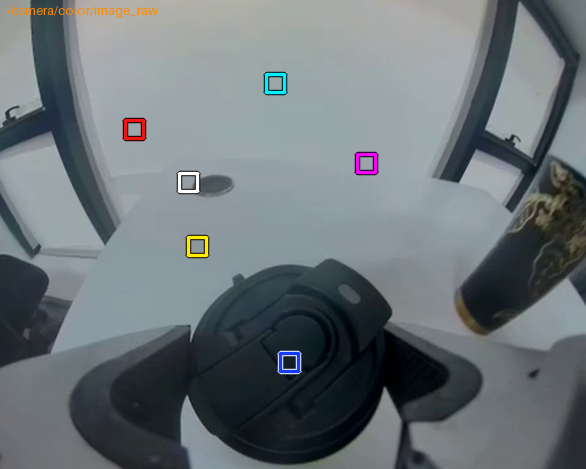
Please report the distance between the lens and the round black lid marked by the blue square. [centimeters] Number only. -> 8.5
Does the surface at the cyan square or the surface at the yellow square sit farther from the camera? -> surface at the cyan square
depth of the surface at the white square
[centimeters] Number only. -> 31.8
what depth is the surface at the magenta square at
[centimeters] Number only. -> 81.9
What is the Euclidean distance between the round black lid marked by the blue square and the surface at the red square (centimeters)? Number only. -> 90.9
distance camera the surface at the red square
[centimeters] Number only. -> 57.3
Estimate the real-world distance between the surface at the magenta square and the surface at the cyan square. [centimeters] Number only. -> 49.9
